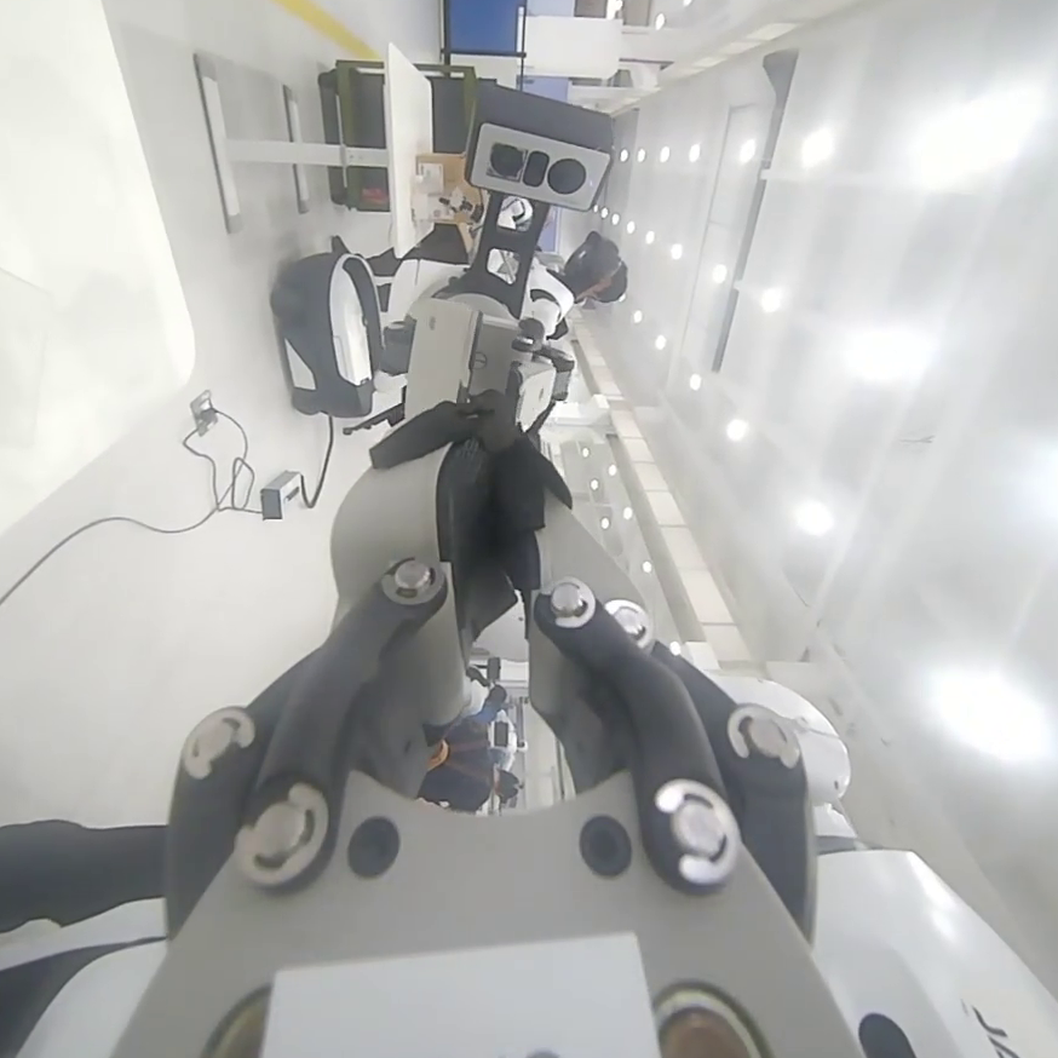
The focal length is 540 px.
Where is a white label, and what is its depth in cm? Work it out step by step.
Location: (552, 1023)
Endpoints: (269, 1019), (651, 1019)
Span in pixels = 651 - 269 = 382 px
Actual span ≈ 3.4 cm
Depth = focal length * actual span / span in pixels = 540 * 3.4 / 382 = 4.8 cm
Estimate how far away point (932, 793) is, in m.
4.10
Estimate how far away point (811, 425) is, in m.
5.06
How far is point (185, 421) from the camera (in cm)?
168.1
